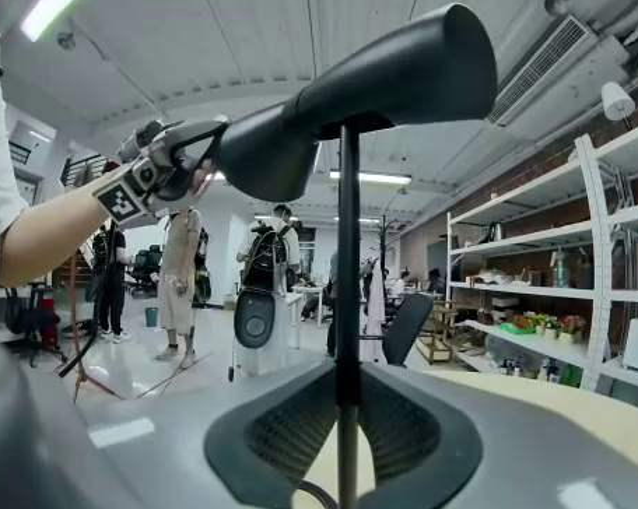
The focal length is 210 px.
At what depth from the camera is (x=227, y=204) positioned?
5101 mm

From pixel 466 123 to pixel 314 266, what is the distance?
365.4 centimetres

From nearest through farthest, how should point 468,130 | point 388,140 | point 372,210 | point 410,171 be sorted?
point 468,130, point 388,140, point 410,171, point 372,210

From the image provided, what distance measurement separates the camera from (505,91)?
1103 mm

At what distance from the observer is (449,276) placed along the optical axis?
2465 millimetres

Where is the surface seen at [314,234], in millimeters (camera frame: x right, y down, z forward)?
(-110, -441, 4589)

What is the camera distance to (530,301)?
5.044ft

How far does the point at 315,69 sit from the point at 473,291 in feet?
11.25

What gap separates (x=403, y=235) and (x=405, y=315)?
4259 millimetres

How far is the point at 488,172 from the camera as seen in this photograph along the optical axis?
232.2 cm

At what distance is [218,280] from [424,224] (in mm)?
5017

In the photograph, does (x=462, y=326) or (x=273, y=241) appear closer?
(x=273, y=241)

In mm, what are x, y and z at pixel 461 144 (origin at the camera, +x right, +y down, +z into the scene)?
(1872, -1517, 2298)

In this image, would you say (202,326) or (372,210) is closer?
(202,326)

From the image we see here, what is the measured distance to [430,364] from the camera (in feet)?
7.08

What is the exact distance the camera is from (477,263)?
261.3cm

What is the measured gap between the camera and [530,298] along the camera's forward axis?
5.053 feet

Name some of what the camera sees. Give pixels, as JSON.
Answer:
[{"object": "stem", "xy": [346, 257]}]
